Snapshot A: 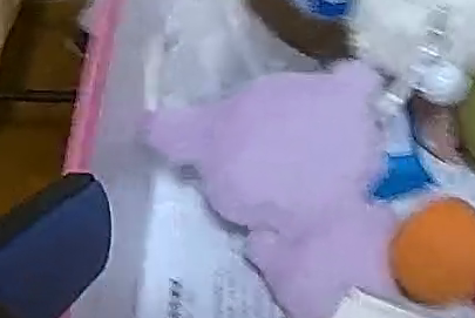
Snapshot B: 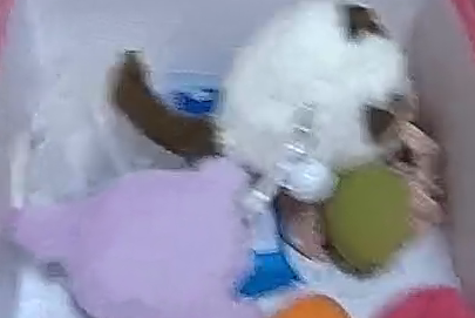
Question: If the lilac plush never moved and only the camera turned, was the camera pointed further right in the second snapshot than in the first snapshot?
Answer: Yes.

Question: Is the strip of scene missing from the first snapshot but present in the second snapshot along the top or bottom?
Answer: Top.

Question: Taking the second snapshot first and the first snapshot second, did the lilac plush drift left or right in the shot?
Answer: Right.

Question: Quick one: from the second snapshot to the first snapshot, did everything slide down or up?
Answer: Up.

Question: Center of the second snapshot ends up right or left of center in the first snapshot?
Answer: Right.

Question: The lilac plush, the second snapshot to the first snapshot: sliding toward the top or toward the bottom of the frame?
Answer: Toward the top.

